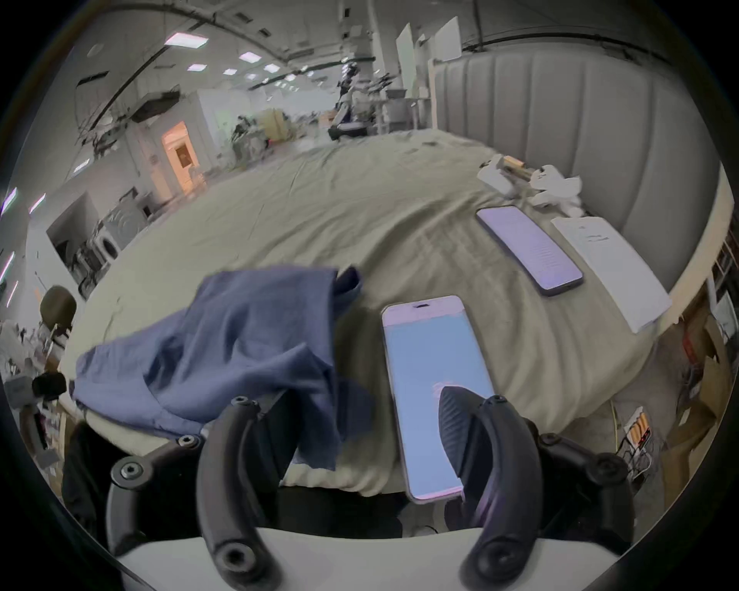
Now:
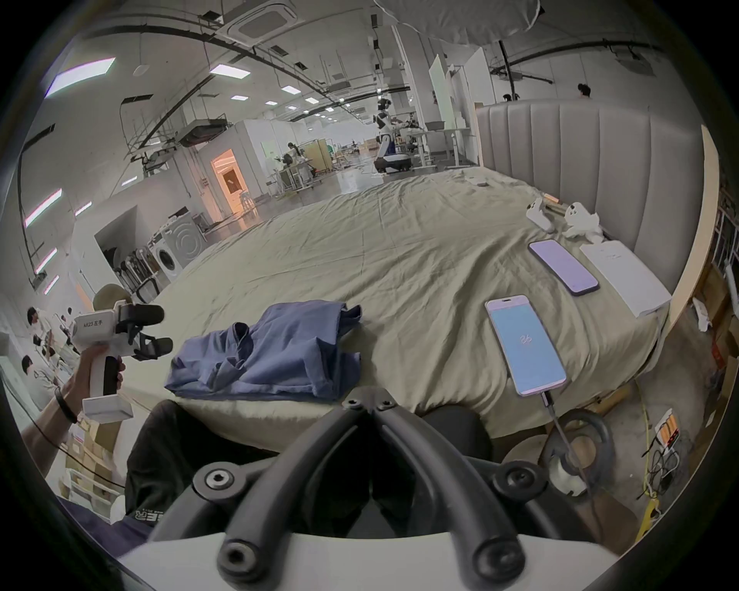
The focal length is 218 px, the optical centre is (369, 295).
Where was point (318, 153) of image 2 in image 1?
[273, 123]
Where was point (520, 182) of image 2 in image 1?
[476, 143]
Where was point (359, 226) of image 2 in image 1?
[266, 195]
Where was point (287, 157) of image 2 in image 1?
[239, 127]
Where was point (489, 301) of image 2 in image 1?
[390, 305]
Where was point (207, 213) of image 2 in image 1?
[156, 192]
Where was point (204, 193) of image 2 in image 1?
[154, 171]
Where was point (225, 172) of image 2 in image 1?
[177, 147]
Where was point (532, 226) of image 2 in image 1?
[484, 189]
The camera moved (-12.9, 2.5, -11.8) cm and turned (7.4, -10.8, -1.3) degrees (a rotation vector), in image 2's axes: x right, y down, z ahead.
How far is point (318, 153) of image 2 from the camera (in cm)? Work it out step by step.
Same point in image 1: (273, 123)
Lens distortion: too large to triangulate
Estimated depth ~ 597.8 cm
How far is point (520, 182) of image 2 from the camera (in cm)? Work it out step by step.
Same point in image 1: (476, 143)
Lens distortion: too large to triangulate
Estimated depth ~ 65.3 cm
